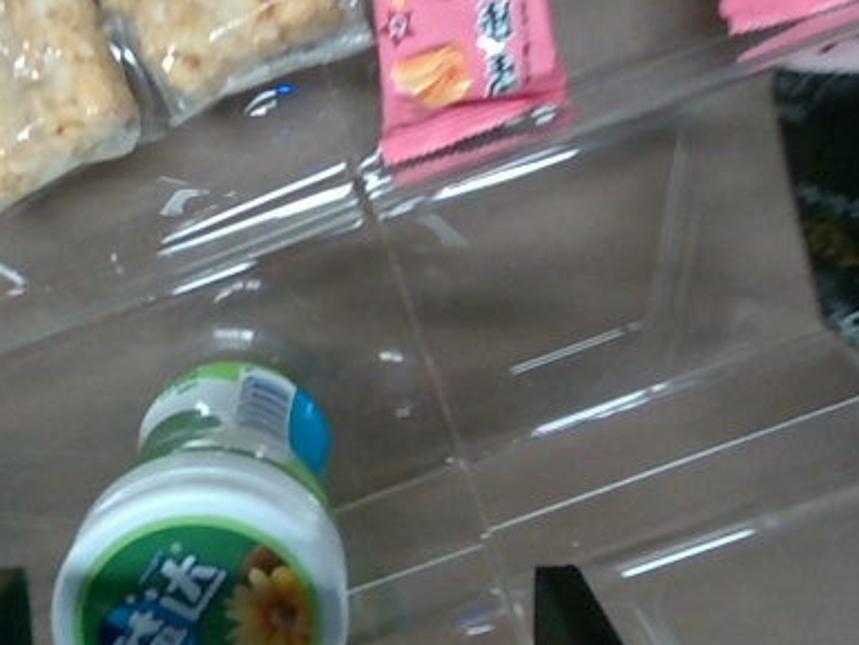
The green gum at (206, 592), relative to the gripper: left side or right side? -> left
